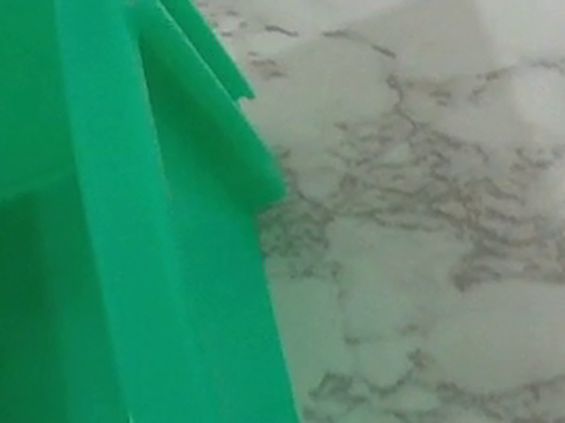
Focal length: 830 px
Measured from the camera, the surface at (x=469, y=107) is 0.185 metres away.
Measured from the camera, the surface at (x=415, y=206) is 0.180 metres away.
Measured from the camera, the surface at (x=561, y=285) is 0.162 metres away.
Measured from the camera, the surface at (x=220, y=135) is 0.161 metres away.
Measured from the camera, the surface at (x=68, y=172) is 0.210 metres away.
